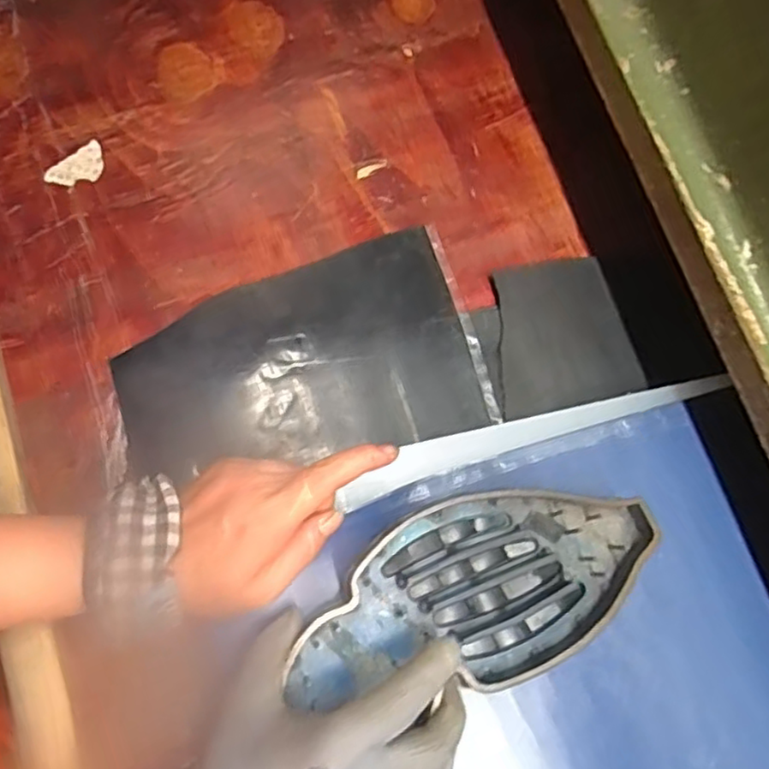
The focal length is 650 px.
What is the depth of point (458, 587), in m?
0.344
